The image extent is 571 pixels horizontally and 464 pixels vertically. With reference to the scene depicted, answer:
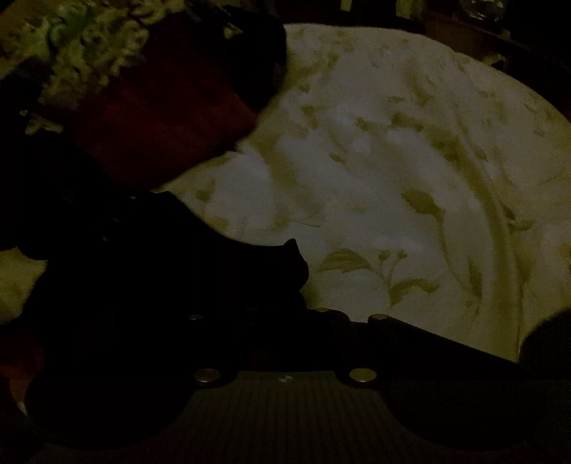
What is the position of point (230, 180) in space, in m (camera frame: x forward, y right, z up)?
(0.281, -0.061, 0.061)

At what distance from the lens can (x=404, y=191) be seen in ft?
0.717

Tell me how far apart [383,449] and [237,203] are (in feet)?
0.793

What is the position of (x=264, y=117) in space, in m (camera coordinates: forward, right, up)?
(0.368, -0.032, 0.177)

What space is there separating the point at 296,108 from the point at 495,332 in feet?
1.241

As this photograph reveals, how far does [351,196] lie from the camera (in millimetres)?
231

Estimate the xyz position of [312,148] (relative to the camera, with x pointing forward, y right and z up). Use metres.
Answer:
(0.295, 0.030, 0.101)

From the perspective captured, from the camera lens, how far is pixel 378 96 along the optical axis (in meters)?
0.356

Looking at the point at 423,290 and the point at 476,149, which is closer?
the point at 423,290

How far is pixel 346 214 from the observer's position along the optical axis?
0.218 m

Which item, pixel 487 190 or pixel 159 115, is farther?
pixel 159 115

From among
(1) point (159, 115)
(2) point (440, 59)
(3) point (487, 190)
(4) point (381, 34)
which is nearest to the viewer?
(3) point (487, 190)

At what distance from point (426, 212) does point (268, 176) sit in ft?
0.532

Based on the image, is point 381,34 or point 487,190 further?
point 381,34

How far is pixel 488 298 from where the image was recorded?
13.8 centimetres

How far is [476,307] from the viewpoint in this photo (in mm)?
137

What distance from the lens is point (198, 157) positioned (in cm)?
32.7

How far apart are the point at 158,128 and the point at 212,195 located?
134 millimetres

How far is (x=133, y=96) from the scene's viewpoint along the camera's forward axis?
0.274 meters

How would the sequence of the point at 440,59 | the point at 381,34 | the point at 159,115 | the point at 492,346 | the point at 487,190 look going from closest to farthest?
the point at 492,346 → the point at 487,190 → the point at 159,115 → the point at 440,59 → the point at 381,34

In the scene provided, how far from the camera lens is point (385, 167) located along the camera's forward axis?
0.246m

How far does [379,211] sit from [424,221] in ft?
0.131

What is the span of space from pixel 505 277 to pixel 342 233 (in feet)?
0.444
